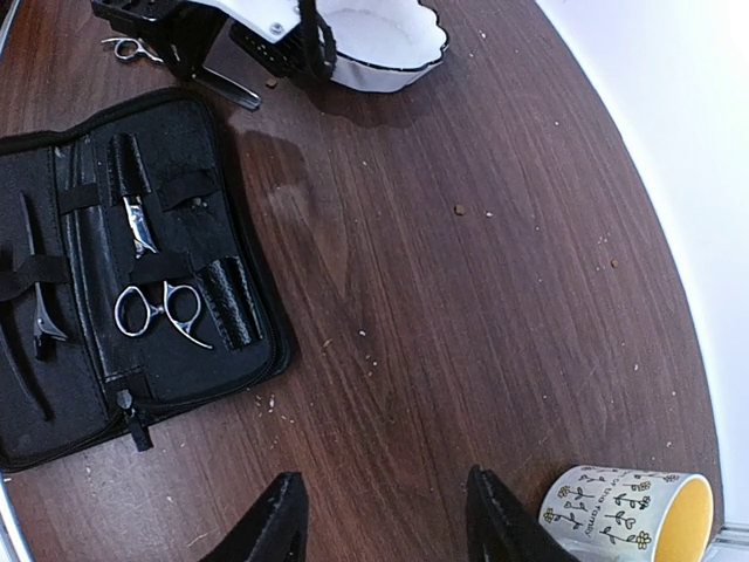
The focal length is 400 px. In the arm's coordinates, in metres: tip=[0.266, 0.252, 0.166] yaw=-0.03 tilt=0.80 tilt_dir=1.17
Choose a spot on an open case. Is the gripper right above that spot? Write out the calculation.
Open case: pixel (224, 224)
Where the gripper would land: (302, 441)
Error right in the image ~ -0.057 m
Error up in the image ~ 0.131 m
Image right, in the arm's axes = (cos(yaw), sin(yaw)) = (cos(-0.03), sin(-0.03)) = (1.000, -0.030)
Image up, in the arm's axes = (-sin(yaw), cos(yaw)) = (0.030, 1.000)
Move = error right * image right + error up * image up = -0.057 * (1.000, -0.030) + 0.131 * (0.030, 1.000) = (-0.053, 0.133) m
Target = tip + move = (0.266, 0.252) + (-0.053, 0.133) = (0.213, 0.385) m
Length of the move = sqrt((-0.053)**2 + 0.133**2) = 0.143 m
Lined up (within 0.02 m)? 0.143 >= 0.02, so no
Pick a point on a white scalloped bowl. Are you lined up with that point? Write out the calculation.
White scalloped bowl: pixel (380, 40)
Where the gripper would land: (302, 441)
Error right in the image ~ 0.052 m
Error up in the image ~ 0.346 m
Image right, in the arm's axes = (cos(yaw), sin(yaw)) = (cos(-0.03), sin(-0.03)) = (1.000, -0.030)
Image up, in the arm's axes = (-sin(yaw), cos(yaw)) = (0.030, 1.000)
Move = error right * image right + error up * image up = 0.052 * (1.000, -0.030) + 0.346 * (0.030, 1.000) = (0.062, 0.344) m
Target = tip + move = (0.266, 0.252) + (0.062, 0.344) = (0.328, 0.596) m
Length of the move = sqrt(0.062**2 + 0.344**2) = 0.350 m
Lined up (within 0.02 m)? 0.350 >= 0.02, so no
